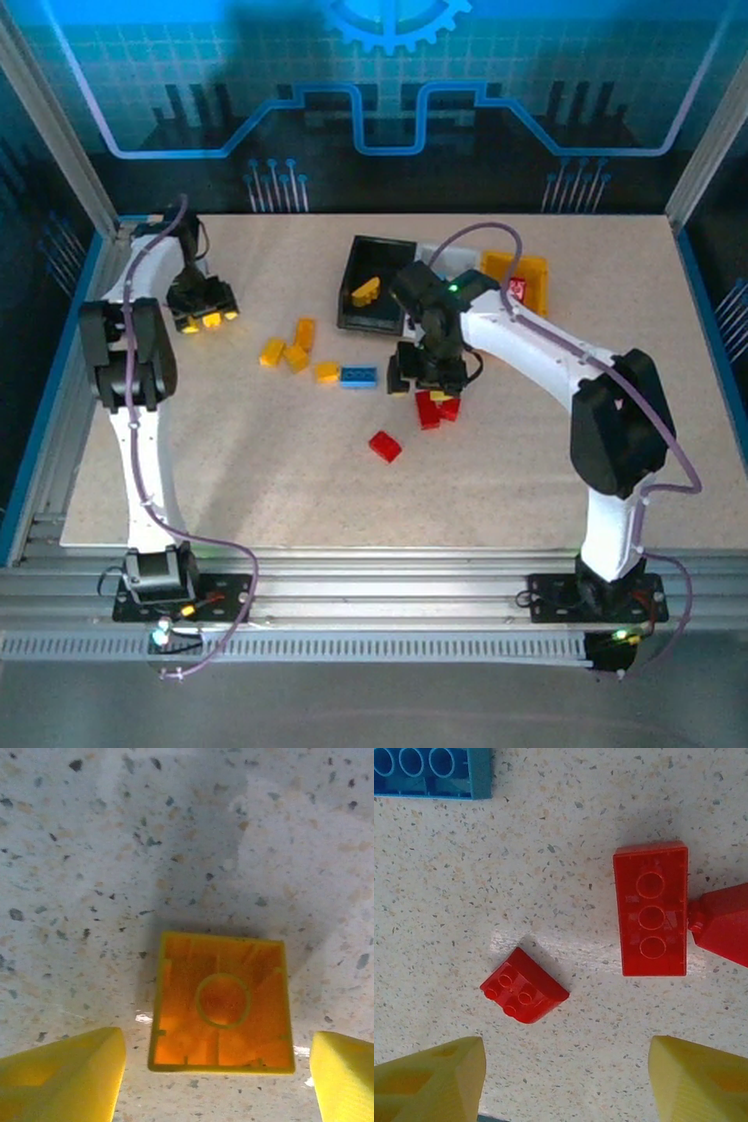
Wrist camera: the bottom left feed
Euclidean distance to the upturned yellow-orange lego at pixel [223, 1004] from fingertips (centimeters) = 2.1
